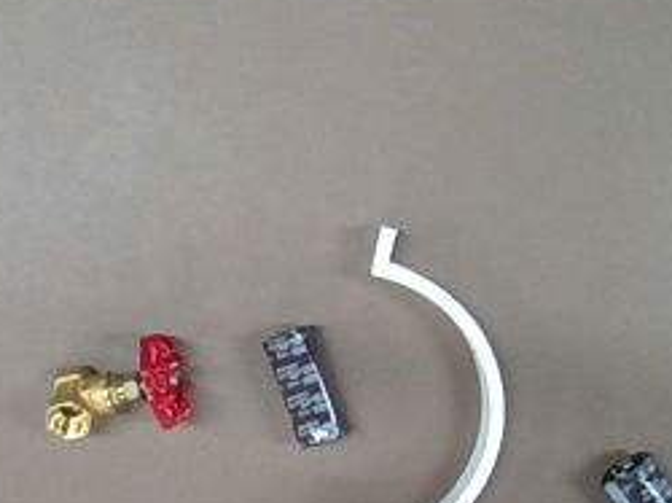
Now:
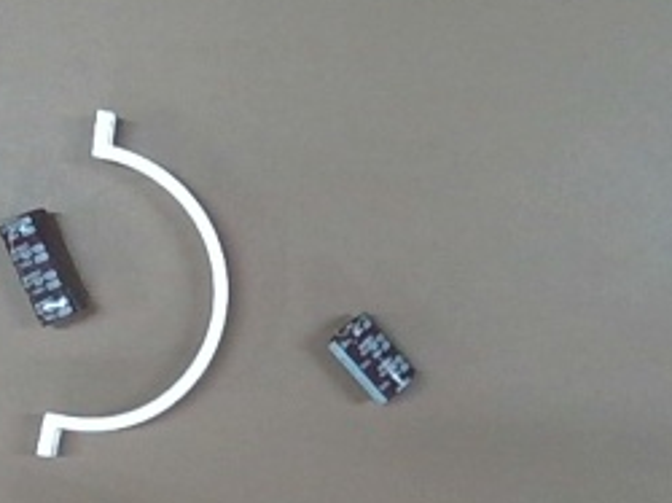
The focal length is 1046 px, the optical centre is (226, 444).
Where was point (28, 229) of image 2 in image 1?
[299, 349]
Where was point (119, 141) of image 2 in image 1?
[397, 257]
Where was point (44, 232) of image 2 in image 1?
[314, 351]
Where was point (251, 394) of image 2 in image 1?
out of view
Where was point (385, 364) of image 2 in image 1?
out of view
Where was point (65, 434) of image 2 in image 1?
out of view
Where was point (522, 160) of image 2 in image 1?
out of view
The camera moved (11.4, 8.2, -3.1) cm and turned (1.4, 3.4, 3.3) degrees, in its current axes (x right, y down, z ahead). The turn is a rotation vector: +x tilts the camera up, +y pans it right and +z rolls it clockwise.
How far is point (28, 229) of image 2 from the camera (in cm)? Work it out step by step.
Match in image 1: (299, 349)
Lens distortion: small
With the camera's turn undone = (299, 349) rotated by (-1.4, -3.4, -3.3) degrees = (232, 373)
Shift in x = 232 - 28 = 204 px
Pixels from centre = 232 - 226 = 6 px
Depth = (focal length × move right - pixels from centre × move ahead) / shift = (1046 × 11.4 - 6 × (-3.1)) / 204 = (11924.4 - (-18.6)) / 204 = 11943 / 204 = 58.5 cm
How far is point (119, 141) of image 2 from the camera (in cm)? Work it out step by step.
Match in image 1: (397, 257)
Lens distortion: small
With the camera's turn undone = (397, 257) rotated by (-1.4, -3.4, -3.3) degrees = (323, 277)
Shift in x = 323 - 119 = 204 px
Pixels from centre = 323 - 226 = 97 px
Depth = (focal length × move right - pixels from centre × move ahead) / shift = (1046 × 11.4 - 97 × (-3.1)) / 204 = (11924.4 - (-300.7)) / 204 = 12225.1 / 204 = 59.9 cm
